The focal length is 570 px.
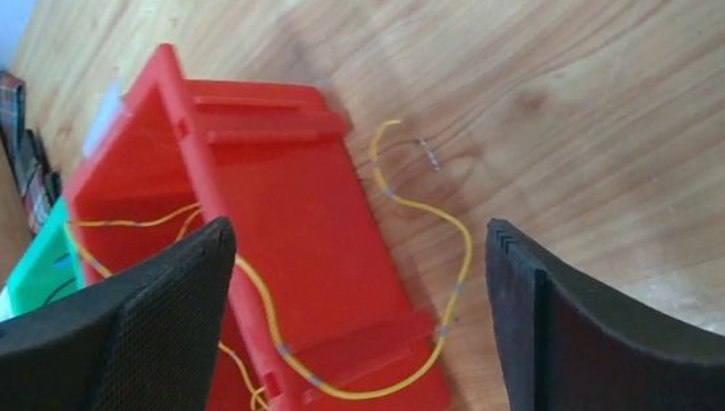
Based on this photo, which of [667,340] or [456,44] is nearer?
[667,340]

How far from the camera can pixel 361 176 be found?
24.5 centimetres

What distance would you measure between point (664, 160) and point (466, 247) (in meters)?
0.08

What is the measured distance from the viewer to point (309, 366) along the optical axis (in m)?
0.17

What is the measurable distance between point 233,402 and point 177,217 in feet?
0.31

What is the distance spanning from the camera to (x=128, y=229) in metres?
0.28

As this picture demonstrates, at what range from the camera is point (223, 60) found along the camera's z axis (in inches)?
12.27

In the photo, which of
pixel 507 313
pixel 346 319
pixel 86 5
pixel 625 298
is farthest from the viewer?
pixel 86 5

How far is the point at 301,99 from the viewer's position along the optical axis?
24.0 centimetres

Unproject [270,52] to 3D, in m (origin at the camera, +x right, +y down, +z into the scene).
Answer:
(-0.046, -0.077, 0.282)

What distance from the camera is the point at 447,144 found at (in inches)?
8.35

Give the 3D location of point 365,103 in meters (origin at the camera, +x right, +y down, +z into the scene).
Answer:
(0.001, -0.044, 0.239)

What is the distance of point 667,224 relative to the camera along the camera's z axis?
0.527ft

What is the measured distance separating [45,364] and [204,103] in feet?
0.47

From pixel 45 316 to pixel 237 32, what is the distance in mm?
240

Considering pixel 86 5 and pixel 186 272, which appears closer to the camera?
pixel 186 272

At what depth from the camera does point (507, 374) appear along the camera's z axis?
0.408 feet

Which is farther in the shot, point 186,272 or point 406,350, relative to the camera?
point 406,350

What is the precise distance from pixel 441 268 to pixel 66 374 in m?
0.16

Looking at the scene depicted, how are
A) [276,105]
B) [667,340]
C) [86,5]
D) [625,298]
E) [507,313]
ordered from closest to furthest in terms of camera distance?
[667,340]
[625,298]
[507,313]
[276,105]
[86,5]

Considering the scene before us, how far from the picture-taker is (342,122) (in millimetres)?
244

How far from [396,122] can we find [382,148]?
0.045 ft

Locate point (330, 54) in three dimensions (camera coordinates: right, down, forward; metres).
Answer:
(-0.014, -0.068, 0.251)
